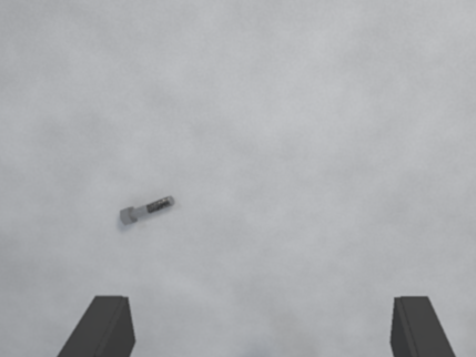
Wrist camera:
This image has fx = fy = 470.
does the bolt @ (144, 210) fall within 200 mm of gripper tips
Yes
